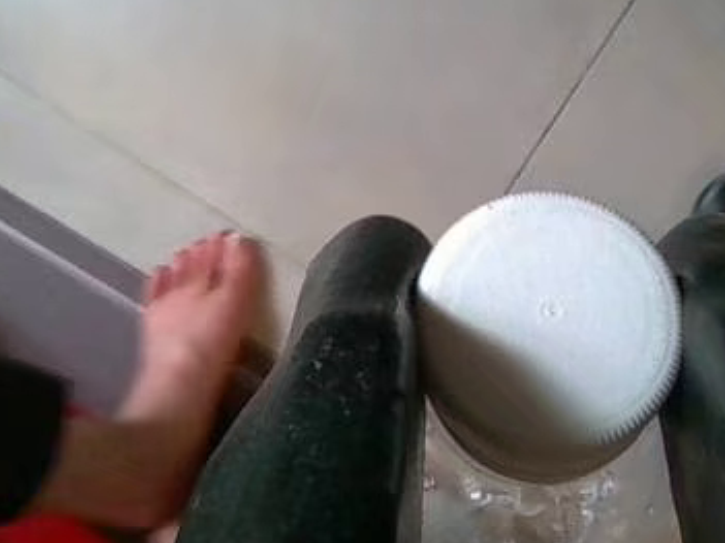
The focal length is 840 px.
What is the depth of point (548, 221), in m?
0.084
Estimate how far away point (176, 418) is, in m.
0.656
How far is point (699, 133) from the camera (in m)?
0.597
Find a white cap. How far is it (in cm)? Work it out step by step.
Position in the image: (550, 333)
Edges: (548, 195), (548, 482)
Size in pixels = 482 − 195 = 287 px
Physical size ≈ 2.9 cm
Distance = focal length × physical size ÷ size in pixels = 840 × 2.9 ÷ 287 = 8.5 cm
